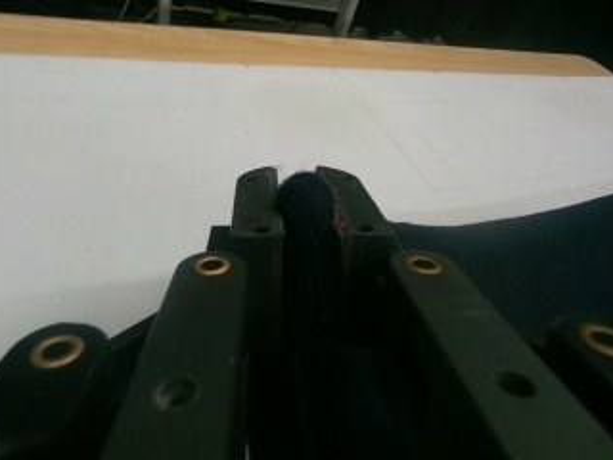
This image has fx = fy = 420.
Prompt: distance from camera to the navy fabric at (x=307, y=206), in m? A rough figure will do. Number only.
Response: 0.09

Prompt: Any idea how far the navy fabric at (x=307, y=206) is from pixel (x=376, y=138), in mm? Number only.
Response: 224

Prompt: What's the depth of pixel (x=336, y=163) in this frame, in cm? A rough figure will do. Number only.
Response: 27

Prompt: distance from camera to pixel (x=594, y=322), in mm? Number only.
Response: 69

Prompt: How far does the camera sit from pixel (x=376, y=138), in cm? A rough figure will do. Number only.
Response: 30

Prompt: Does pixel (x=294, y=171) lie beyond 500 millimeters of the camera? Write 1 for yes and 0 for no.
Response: 0

